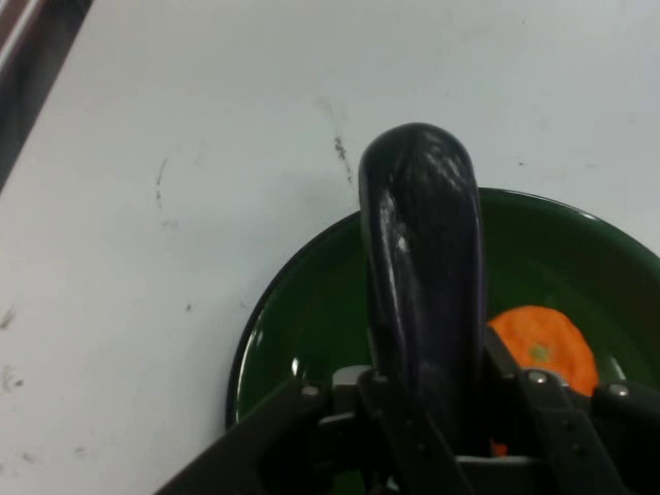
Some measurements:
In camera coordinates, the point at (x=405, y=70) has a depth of 16.2 in.
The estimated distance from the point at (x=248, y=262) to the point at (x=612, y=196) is 8.1 in.
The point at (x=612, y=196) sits 13.7 in from the camera.
